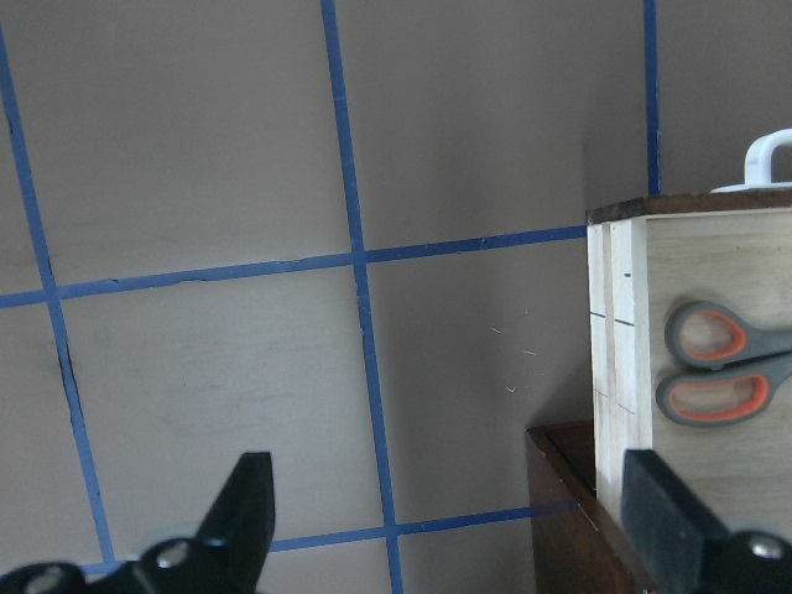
> How far in front of the tool tip does the scissors sit along the gripper's axis, ignoring sideways offset?
A. 0.19 m
B. 0.12 m
A
> How far to the left or right of where the gripper is pointing is the scissors?
A. left: 0.20 m
B. right: 0.20 m
B
